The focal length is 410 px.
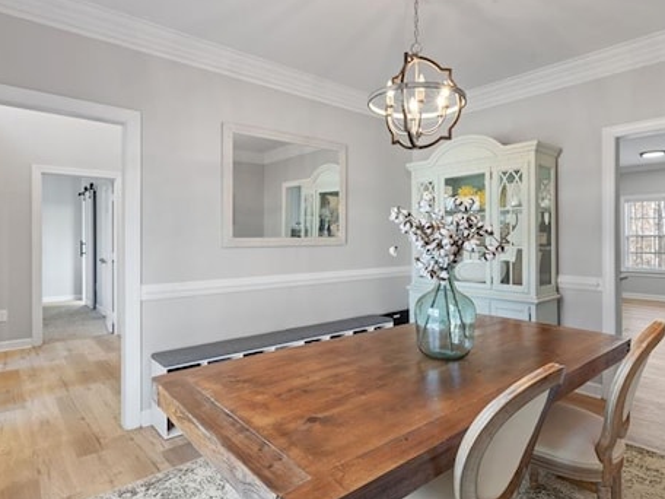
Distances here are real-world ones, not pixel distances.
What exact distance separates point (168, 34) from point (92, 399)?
2.81m

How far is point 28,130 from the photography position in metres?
4.97

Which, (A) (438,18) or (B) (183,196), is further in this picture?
(B) (183,196)

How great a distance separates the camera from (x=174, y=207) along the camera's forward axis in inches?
120

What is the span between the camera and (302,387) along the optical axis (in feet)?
4.76

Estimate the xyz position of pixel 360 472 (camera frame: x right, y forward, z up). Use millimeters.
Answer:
(67, 938, -492)

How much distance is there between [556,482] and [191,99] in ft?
11.0

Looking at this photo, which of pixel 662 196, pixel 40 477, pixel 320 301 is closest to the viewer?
pixel 40 477

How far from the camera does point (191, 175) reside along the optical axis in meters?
3.12

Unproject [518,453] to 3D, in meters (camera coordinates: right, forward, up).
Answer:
(0.54, 1.18, -0.59)

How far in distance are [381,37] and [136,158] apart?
1880 mm

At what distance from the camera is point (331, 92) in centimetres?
379

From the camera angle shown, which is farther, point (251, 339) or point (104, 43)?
point (251, 339)

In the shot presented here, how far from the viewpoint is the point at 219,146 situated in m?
3.23

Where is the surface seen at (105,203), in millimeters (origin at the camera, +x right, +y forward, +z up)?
(-3398, 6564, 707)

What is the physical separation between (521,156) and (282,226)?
2.06 metres

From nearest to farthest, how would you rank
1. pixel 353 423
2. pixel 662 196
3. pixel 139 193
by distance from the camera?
pixel 353 423
pixel 139 193
pixel 662 196

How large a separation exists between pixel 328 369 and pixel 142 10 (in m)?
2.52

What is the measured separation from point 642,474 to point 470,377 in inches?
60.5

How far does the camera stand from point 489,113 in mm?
3825

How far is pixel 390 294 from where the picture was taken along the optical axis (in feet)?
14.4

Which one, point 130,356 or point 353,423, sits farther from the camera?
point 130,356

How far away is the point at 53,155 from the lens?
5.10 metres
